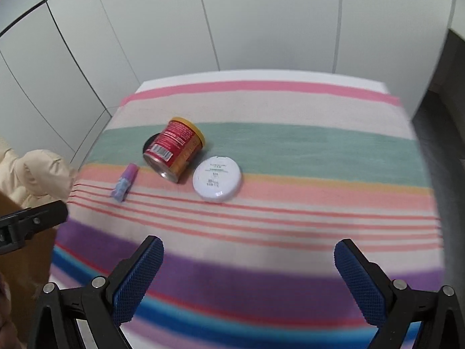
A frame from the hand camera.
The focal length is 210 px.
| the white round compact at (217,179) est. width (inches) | 2.2 |
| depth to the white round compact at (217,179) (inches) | 9.0 |
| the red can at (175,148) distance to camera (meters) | 0.221 |
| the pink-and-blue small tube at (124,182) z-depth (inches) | 9.8 |
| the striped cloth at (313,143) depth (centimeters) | 25.8 |
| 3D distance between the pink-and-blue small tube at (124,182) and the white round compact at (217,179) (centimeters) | 13.9 |
